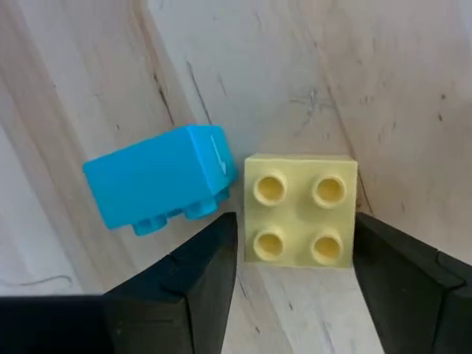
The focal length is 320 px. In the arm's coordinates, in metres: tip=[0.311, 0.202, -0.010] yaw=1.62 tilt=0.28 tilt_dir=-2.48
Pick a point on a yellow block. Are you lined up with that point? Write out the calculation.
Yellow block: at (300, 208)
Where the gripper would land: (301, 230)
Gap right in the image ≈ 0.001 m
Gap up in the image ≈ 0.013 m
Image right, in the arm's axes = (cos(yaw), sin(yaw)) = (cos(1.62), sin(1.62)) = (-0.049, 0.999)
Image up, in the arm's axes = (-sin(yaw), cos(yaw)) = (-0.999, -0.049)
Move = gap right · image right + gap up · image up = 0.001 · (-0.049, 0.999) + 0.013 · (-0.999, -0.049) = (-0.013, 0.000) m
Target = tip + move = (0.311, 0.202) + (-0.013, 0.000) = (0.298, 0.202) m
Distance to move = √((-0.013)² + 0.000²) = 0.013 m
Lined up (within 0.02 m)? 0.013 < 0.02, so yes
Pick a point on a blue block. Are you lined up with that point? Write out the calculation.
Blue block: at (157, 181)
Where the gripper would land: (301, 230)
Gap right in the image ≈ -0.032 m
Gap up in the image ≈ 0.022 m
Image right, in the arm's axes = (cos(yaw), sin(yaw)) = (cos(1.62), sin(1.62)) = (-0.049, 0.999)
Image up, in the arm's axes = (-sin(yaw), cos(yaw)) = (-0.999, -0.049)
Move = gap right · image right + gap up · image up = -0.032 · (-0.049, 0.999) + 0.022 · (-0.999, -0.049) = (-0.020, -0.033) m
Target = tip + move = (0.311, 0.202) + (-0.020, -0.033) = (0.291, 0.169) m
Distance to move = √((-0.020)² + (-0.033)²) = 0.039 m
Lined up (within 0.02 m)? 0.039 ≥ 0.02, so no
